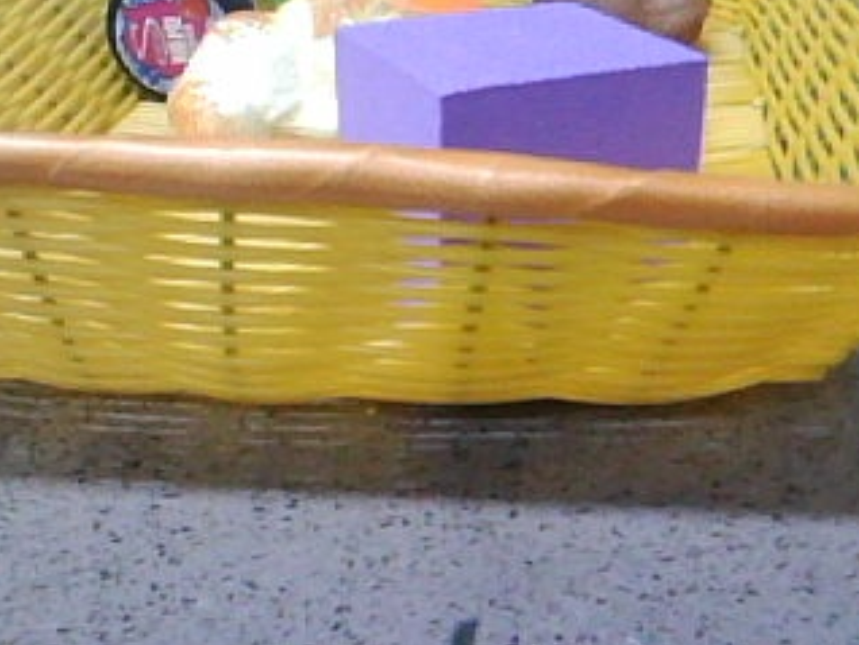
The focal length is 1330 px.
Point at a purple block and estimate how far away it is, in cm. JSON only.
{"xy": [528, 79], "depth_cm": 25.8}
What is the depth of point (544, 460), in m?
0.28
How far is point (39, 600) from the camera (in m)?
0.24
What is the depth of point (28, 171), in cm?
22.5
